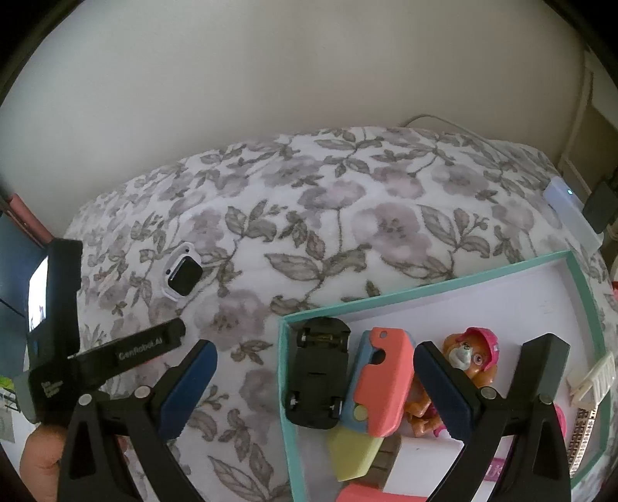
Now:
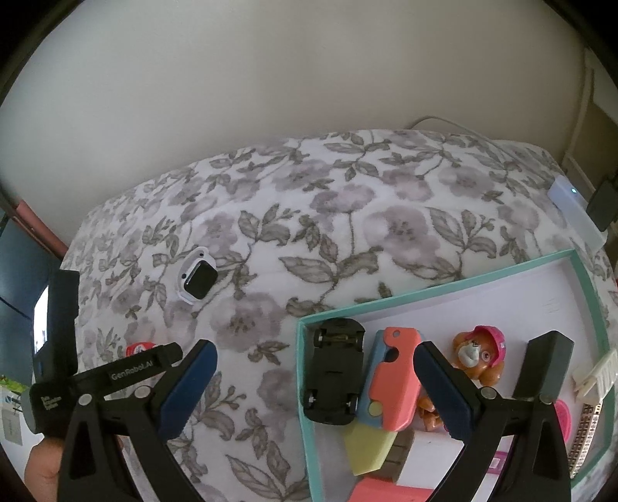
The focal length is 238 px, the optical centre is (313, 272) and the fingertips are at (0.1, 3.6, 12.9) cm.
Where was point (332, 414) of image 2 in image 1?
[315, 418]
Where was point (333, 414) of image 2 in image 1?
[317, 417]
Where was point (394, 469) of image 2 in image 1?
[380, 475]
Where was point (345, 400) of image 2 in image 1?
[329, 403]
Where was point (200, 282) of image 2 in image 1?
[185, 279]
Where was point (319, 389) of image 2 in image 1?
[302, 391]
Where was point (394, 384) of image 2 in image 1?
[381, 387]
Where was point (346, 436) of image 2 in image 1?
[330, 441]
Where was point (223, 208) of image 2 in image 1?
[211, 204]
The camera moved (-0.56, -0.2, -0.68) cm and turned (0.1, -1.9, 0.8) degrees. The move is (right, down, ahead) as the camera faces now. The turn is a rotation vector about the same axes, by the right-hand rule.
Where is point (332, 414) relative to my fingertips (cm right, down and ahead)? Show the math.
Match in image 1: (315, 418)
Lens distortion: too large to triangulate
Depth ≈ 13.2 cm
Right of the camera ≈ 1.3 cm
Down from the camera ≈ 9.1 cm
From the fingertips = (right, down, depth) - fingertips = (1.3, 9.1, 13.2) - (0.1, 3.6, 12.9) = (1.2, 5.5, 0.3) cm
If I closed now, would that point be between the fingertips? no
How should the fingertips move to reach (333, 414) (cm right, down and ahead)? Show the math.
Match in image 1: (317, 417)
Lens distortion: too large to triangulate
Depth ≈ 13.2 cm
Right of the camera ≈ 1.3 cm
Down from the camera ≈ 9.0 cm
From the fingertips = (right, down, depth) - fingertips = (1.3, 9.0, 13.2) - (0.1, 3.6, 12.9) = (1.2, 5.4, 0.3) cm
If I closed now, would that point be between the fingertips? no
